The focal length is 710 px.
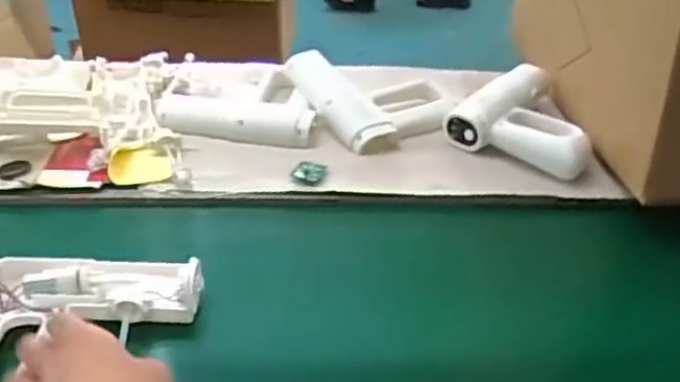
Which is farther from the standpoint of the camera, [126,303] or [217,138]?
[217,138]

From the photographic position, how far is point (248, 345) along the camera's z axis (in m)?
0.746

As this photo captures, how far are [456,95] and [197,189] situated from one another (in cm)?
39.7

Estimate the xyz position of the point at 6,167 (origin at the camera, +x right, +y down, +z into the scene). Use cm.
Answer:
(-39.0, -2.7, 82.9)

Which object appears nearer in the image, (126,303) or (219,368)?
(126,303)

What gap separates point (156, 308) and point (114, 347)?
0.232 meters

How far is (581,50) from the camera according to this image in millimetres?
902

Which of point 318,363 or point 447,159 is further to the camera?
point 447,159

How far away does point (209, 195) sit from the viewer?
2.739 ft

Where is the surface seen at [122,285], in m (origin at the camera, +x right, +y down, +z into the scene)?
(-0.204, 0.089, 0.665)

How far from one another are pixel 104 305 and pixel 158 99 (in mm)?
384

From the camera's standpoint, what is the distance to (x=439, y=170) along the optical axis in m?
0.878

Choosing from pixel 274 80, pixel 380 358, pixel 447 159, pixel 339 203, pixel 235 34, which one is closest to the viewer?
pixel 380 358

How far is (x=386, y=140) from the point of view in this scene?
0.913 meters

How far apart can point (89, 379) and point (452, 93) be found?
2.390 ft

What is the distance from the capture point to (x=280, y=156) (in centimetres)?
88.5

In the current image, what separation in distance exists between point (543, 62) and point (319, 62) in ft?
1.056

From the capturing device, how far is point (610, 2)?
32.40 inches

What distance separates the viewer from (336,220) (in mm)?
795

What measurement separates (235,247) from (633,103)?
47.1 cm

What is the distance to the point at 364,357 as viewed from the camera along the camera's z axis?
0.718 m

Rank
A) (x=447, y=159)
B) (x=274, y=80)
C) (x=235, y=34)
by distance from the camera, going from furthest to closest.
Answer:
(x=235, y=34) → (x=274, y=80) → (x=447, y=159)

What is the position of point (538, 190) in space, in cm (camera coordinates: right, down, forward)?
(23.7, -0.1, 84.6)
